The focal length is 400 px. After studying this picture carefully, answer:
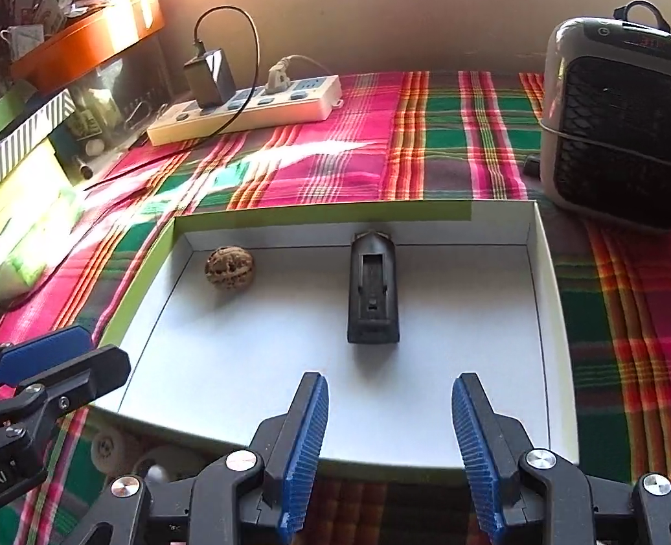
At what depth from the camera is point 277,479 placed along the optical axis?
0.241 feet

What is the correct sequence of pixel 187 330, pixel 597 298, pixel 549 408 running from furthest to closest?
pixel 187 330
pixel 597 298
pixel 549 408

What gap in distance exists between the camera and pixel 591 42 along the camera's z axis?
0.502ft

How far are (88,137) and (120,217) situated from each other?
0.305 metres

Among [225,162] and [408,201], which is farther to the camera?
[225,162]

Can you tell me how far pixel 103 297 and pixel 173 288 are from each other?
0.265ft

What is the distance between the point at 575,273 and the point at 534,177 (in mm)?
100

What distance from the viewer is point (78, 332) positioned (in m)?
0.172

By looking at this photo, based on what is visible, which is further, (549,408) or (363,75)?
(363,75)

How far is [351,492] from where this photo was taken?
0.515 ft

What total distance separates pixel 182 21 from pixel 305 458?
69.8 cm

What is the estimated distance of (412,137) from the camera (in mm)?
345

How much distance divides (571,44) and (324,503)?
0.866 feet

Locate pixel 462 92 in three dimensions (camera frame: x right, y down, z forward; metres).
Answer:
(0.136, -0.202, 0.397)

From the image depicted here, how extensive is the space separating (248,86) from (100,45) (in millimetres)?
260

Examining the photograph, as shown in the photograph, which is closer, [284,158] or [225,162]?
[284,158]

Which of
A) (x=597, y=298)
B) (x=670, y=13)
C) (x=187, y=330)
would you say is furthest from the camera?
(x=670, y=13)

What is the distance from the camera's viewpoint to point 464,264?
22.6 centimetres

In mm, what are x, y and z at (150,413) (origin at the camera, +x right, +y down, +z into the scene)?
(-110, 80, 205)

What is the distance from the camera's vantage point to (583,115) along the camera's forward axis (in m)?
0.180

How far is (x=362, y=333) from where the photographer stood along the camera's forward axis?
19.6 centimetres

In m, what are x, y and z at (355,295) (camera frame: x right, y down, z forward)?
(0.010, 0.012, 0.203)

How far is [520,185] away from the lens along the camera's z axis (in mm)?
263
